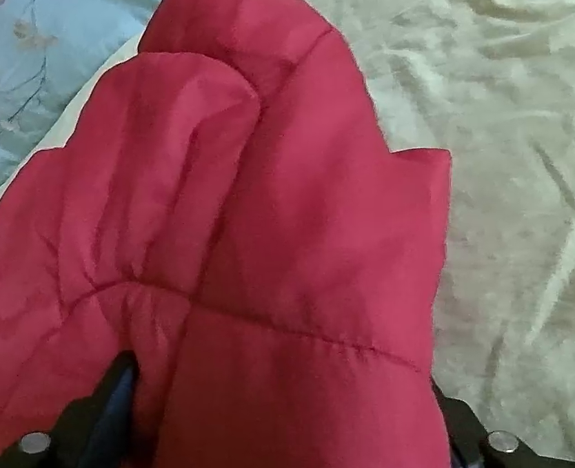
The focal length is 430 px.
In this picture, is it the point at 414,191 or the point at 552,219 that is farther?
the point at 552,219

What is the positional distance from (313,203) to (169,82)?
75mm

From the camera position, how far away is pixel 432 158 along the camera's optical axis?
0.343 feet

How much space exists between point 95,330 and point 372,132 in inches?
3.86

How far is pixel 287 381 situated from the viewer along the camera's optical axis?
0.072 metres

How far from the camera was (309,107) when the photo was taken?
106 mm

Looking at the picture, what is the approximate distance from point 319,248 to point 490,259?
74mm

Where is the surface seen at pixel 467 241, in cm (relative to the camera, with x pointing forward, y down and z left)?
(13.6, 0.2, -6.2)

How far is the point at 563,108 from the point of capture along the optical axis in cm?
13.1

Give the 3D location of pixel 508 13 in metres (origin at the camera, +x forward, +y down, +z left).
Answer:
(0.168, -0.108, -0.110)

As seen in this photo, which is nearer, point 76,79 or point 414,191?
point 414,191

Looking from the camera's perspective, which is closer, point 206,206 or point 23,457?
point 23,457

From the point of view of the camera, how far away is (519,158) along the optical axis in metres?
0.137

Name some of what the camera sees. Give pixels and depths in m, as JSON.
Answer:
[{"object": "jacket", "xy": [227, 200], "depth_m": 0.104}, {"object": "green quilt", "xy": [565, 83], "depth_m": 0.134}]

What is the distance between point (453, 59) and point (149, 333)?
180 millimetres

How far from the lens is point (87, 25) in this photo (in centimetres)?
44.5

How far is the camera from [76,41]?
1.510 ft

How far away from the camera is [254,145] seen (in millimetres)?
106
